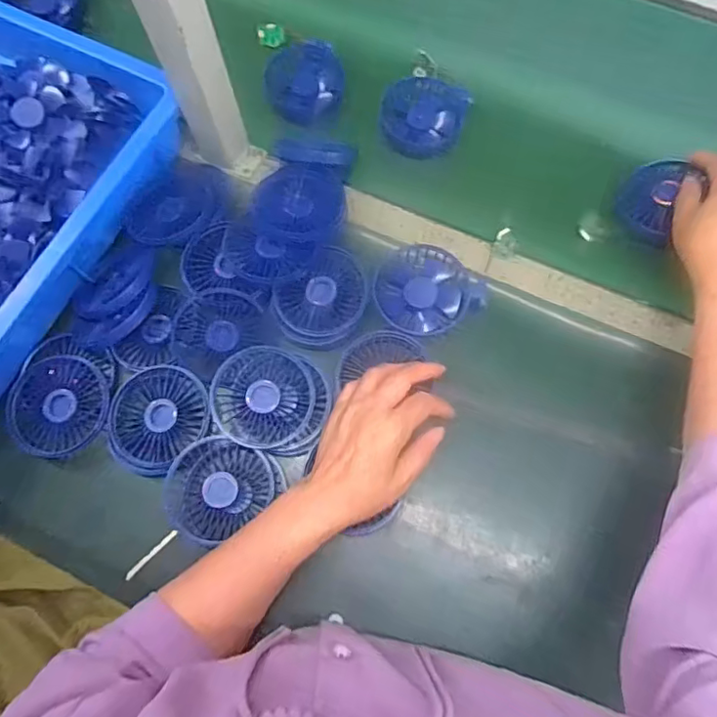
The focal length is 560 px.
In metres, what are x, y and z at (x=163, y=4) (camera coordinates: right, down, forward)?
(-0.141, -0.257, 0.388)

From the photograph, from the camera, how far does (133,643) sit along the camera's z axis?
0.41m

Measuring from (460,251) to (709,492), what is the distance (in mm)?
283

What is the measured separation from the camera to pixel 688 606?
35.1cm

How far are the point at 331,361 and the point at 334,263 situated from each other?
0.09 m

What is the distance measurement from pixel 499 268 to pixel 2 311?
1.458ft

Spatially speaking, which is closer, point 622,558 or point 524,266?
point 622,558

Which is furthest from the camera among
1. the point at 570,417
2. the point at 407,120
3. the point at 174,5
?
the point at 407,120

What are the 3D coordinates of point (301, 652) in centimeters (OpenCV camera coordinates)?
(-3.8, 19.5, 38.6)

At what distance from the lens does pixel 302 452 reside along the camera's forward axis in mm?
494

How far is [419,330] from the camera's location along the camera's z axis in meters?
0.52

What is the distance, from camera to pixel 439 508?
1.615 feet

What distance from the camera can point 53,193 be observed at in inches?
20.51

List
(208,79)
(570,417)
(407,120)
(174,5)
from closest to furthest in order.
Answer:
(174,5) < (208,79) < (570,417) < (407,120)

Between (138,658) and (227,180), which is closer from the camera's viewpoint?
(138,658)

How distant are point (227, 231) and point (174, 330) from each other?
0.10 metres

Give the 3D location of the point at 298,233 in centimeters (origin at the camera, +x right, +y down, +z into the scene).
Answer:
(-5.7, -11.8, 51.9)

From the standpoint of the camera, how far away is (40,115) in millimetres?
542

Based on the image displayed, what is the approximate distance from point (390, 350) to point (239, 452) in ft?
0.53

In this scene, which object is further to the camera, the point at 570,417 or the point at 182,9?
the point at 570,417

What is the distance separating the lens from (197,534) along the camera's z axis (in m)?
0.48

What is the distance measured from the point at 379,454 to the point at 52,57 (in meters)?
0.52

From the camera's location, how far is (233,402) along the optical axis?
0.49 m
